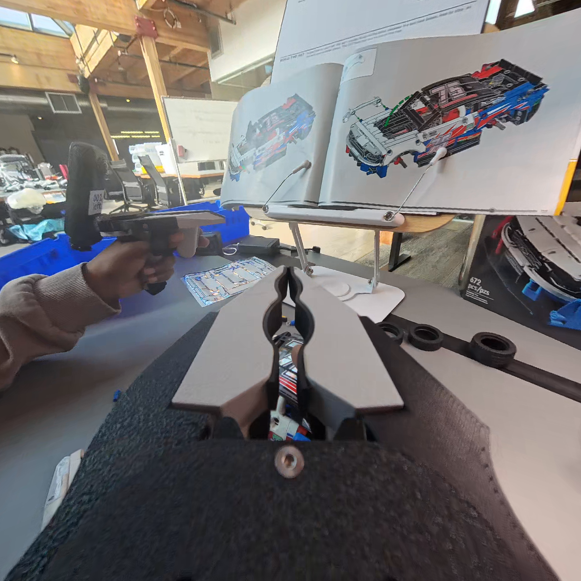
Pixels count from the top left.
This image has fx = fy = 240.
Tell me how far into the scene the surface at column 40, row 406 sits, measured from the camera. In meters, please. No need to be exact. Digits only. 0.29
Tell me how far into the scene the surface at column 512, row 104 sits, measured from the camera. In meters, please. No need to be exact. Digits only. 0.25
Tell me how far into the scene the surface at column 500, row 375 sits, measured from the camera. In meters, please. No need to be exact. Digits only. 0.28
Tell me how far into the scene the surface at column 226, row 62 sits, measured from the camera. In meters, please. No need to be exact. Digits only. 4.85
Tell me how far into the scene the surface at column 203, row 149 sits, measured from the camera. In meters, please. No need to be exact. Digits only. 2.83
Tell me how far into the scene the surface at column 31, row 172 sits, measured from the camera. In meters, please. No need to be exact. Digits only. 3.51
how far apart the surface at column 40, row 406 and the surface at column 376, row 119
In meters, please. No need to be exact. Digits only. 0.53
Camera distance of the surface at column 376, row 119 in meters? No need to be exact. Digits only. 0.30
